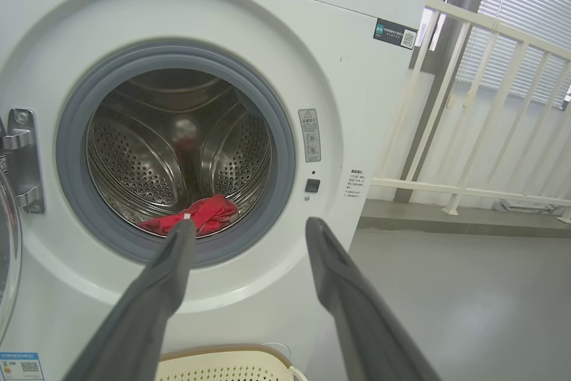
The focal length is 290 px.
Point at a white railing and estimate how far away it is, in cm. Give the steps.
Location: (567, 156)
Endpoints: (495, 198), (542, 40)
Size in the image = √((542 − 495)² + (198 − 40)²) = 165 px
True size ≈ 87.3 cm
Distance from the camera = focal length × true size ÷ size in the image = 290 × 87.3 ÷ 165 = 153.4 cm
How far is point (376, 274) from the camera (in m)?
1.075
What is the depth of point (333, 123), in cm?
41.9
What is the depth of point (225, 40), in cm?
35.3
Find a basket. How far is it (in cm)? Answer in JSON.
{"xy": [247, 370], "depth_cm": 53.0}
